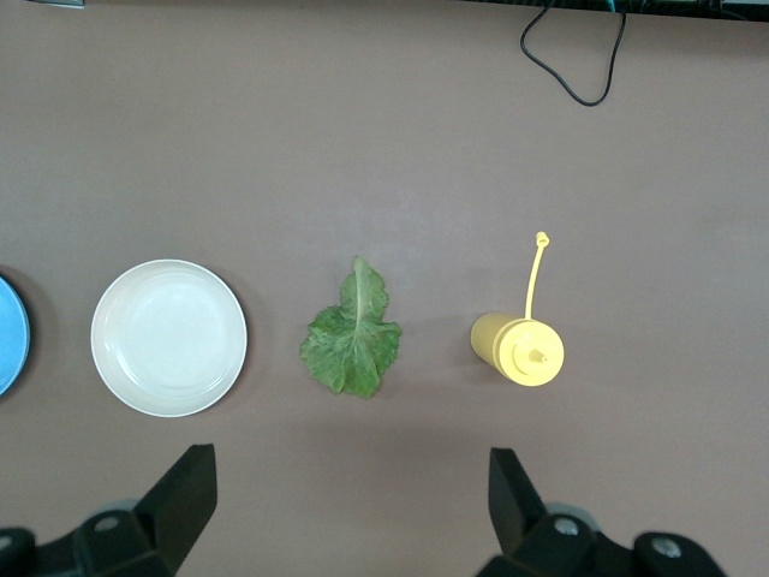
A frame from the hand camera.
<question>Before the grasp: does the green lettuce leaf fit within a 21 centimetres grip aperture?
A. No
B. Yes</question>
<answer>B. Yes</answer>
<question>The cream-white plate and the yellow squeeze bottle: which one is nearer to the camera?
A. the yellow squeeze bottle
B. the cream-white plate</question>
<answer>A. the yellow squeeze bottle</answer>
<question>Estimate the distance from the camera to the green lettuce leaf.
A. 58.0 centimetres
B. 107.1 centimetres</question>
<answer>A. 58.0 centimetres</answer>
